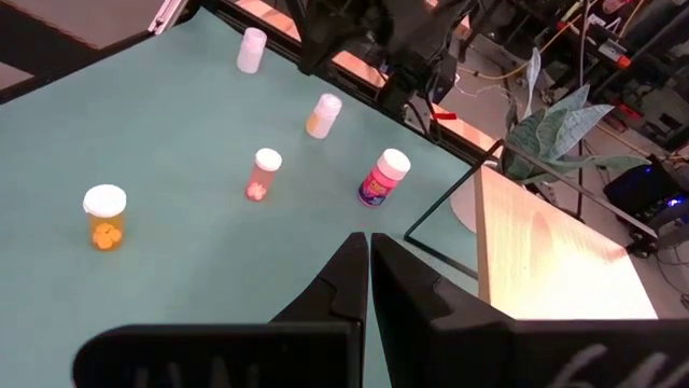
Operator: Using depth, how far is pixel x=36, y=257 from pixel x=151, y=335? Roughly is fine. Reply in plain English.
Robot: That's roughly 32 centimetres.
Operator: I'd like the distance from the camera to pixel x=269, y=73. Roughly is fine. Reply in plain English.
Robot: It's about 57 centimetres away.
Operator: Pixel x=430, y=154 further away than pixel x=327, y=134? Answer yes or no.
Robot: Yes.
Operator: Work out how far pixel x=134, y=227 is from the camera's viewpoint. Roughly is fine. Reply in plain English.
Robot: I'd estimate 32 centimetres.
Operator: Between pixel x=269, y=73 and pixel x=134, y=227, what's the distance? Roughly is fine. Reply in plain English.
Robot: About 35 centimetres apart.
